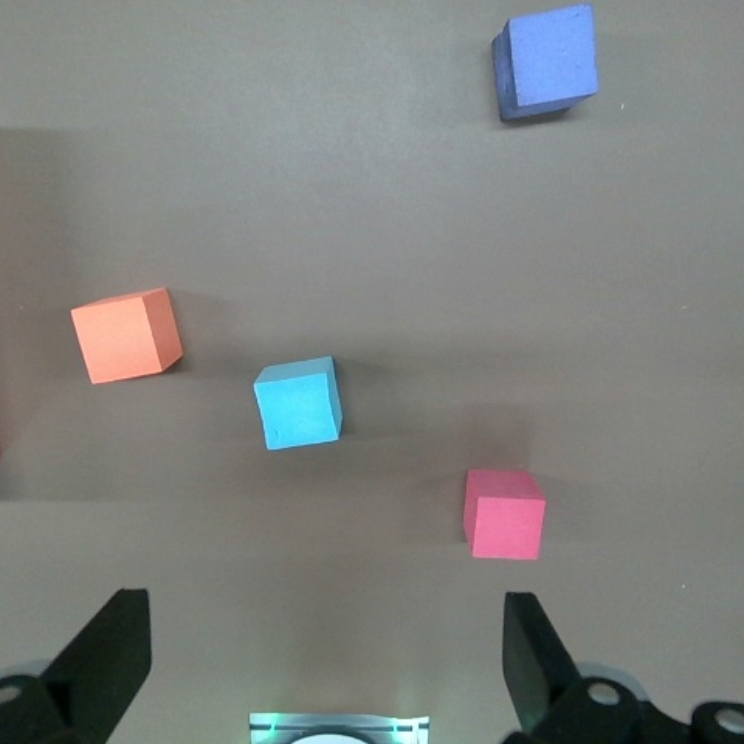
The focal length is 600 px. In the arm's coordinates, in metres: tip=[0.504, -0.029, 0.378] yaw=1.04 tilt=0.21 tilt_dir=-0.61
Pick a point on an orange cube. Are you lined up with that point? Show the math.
Orange cube: at (126, 334)
Going straight down, the gripper lands at: (362, 323)
Gap right in the image ≈ -0.184 m
Gap up in the image ≈ 0.008 m
Image right, in the arm's axes = (cos(yaw), sin(yaw)) = (cos(1.04), sin(1.04)) = (0.506, 0.862)
Image up, in the arm's axes = (-sin(yaw), cos(yaw)) = (-0.862, 0.506)
Move = gap right × image right + gap up × image up = -0.184 × (0.506, 0.862) + 0.008 × (-0.862, 0.506) = (-0.100, -0.155) m
New position = tip + move = (0.504, -0.029) + (-0.100, -0.155) = (0.404, -0.184) m
Length of the move = √((-0.100)² + (-0.155)²) = 0.184 m
Lined up (within 0.02 m)? 0.184 ≥ 0.02, so no
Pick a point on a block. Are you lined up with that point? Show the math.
Block: at (298, 391)
Going straight down, the gripper lands at: (362, 323)
Gap right in the image ≈ -0.050 m
Gap up in the image ≈ -0.041 m
Image right, in the arm's axes = (cos(yaw), sin(yaw)) = (cos(1.04), sin(1.04)) = (0.506, 0.862)
Image up, in the arm's axes = (-sin(yaw), cos(yaw)) = (-0.862, 0.506)
Move = gap right × image right + gap up × image up = -0.050 × (0.506, 0.862) + (-0.041) × (-0.862, 0.506) = (0.010, -0.064) m
New position = tip + move = (0.504, -0.029) + (0.010, -0.064) = (0.514, -0.093) m
Length of the move = √(0.010² + (-0.064)²) = 0.065 m
Lined up (within 0.02 m)? 0.065 ≥ 0.02, so no
